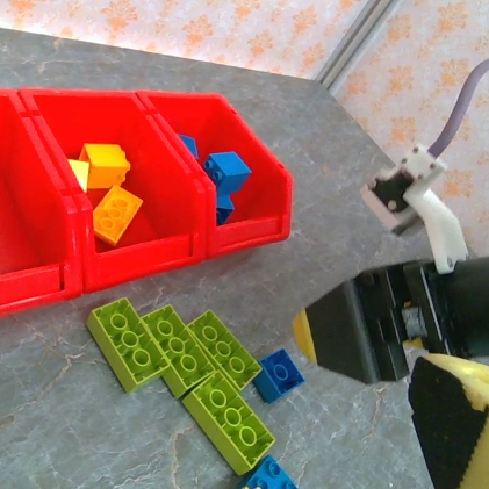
Query: Does the orange-yellow brick at [120, 205] measure wider than 6 cm?
A. Yes
B. No
Result: B
Query: To get the orange-yellow brick at [120, 205] to the small blue brick at [280, 375], which way does it have to go in the frame: down or up?
A. down
B. up
Result: A
Query: From the camera's view, to reach the orange-yellow brick at [120, 205], which way must the small blue brick at [280, 375] travel horizontally?
A. right
B. left
Result: B
